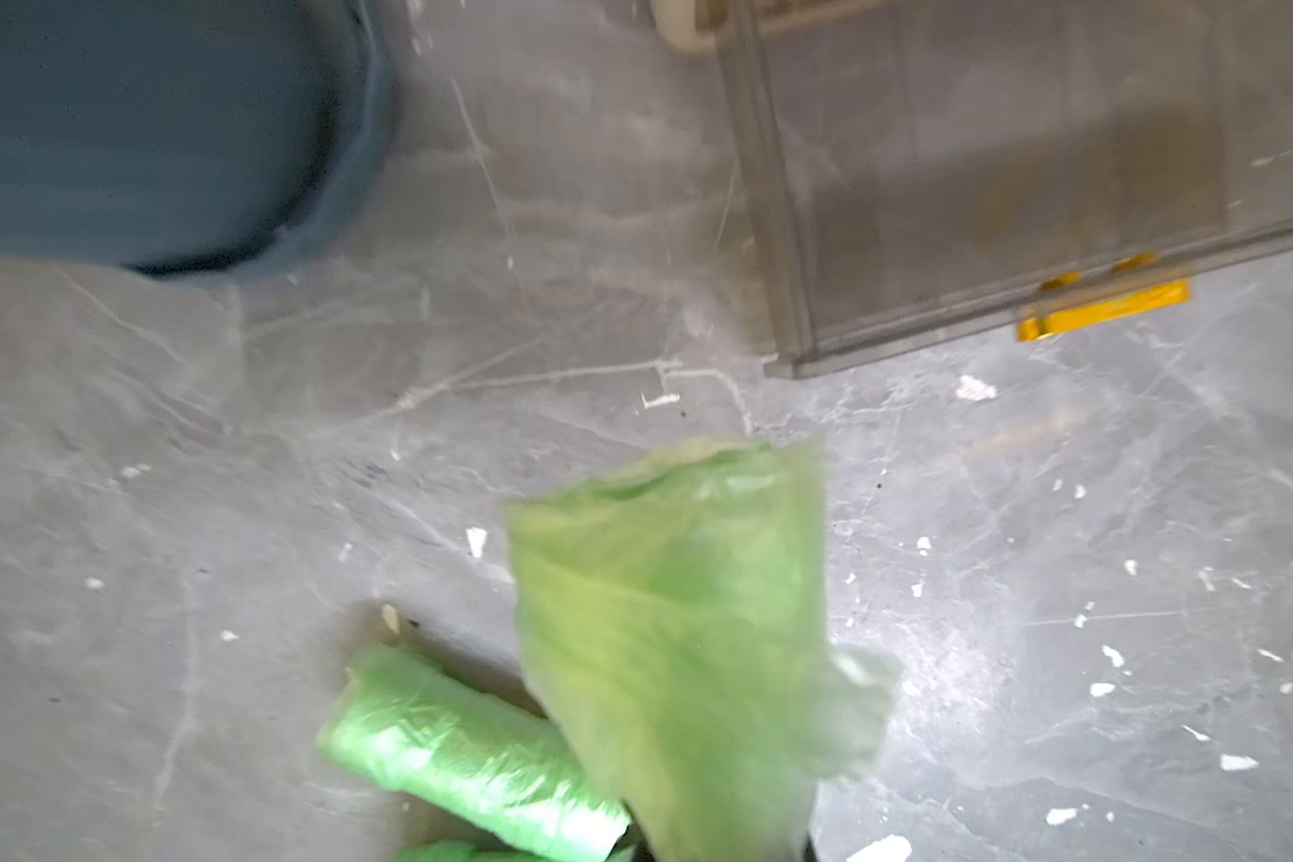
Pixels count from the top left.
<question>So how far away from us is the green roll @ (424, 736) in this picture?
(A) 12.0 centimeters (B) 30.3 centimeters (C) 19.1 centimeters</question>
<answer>C</answer>
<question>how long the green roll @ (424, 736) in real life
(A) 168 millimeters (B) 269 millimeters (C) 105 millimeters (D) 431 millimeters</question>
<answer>C</answer>
